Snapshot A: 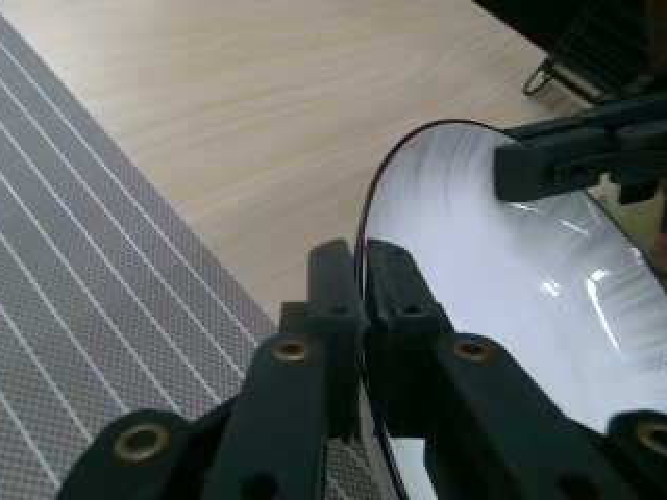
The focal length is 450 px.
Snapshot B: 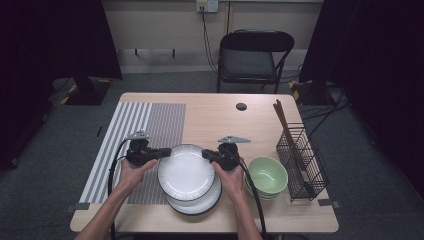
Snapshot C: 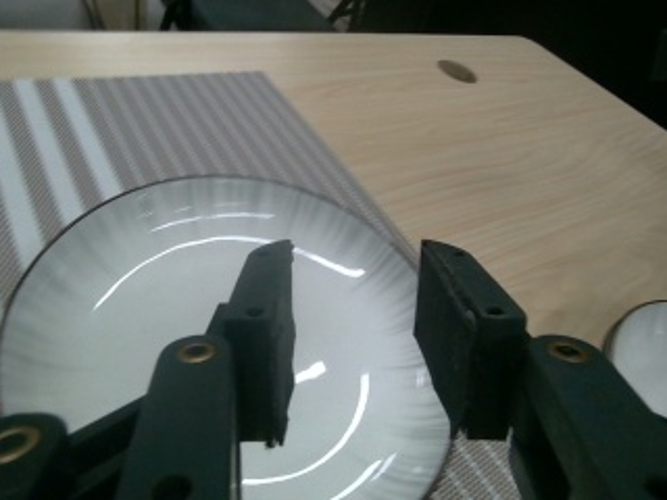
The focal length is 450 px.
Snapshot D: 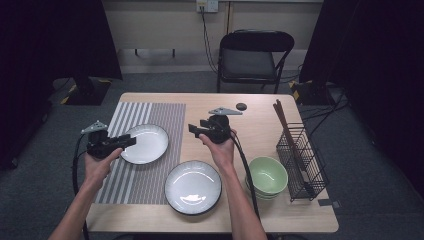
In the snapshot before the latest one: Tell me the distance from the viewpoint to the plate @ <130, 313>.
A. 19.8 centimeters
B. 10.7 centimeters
A.
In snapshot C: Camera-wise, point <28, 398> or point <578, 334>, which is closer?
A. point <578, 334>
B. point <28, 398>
B.
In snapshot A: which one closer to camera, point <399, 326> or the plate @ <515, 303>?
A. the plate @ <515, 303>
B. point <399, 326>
B.
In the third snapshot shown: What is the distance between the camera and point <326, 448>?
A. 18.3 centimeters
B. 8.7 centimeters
A.
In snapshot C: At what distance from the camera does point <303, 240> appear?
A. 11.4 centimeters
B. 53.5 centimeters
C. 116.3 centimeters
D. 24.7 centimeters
D.
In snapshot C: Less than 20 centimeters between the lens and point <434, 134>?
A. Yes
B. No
B.
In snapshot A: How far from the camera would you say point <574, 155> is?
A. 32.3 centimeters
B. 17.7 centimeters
B.
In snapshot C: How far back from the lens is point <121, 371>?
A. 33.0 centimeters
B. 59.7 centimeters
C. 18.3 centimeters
C.
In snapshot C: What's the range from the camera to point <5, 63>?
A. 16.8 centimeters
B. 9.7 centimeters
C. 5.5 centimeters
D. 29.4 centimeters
D.
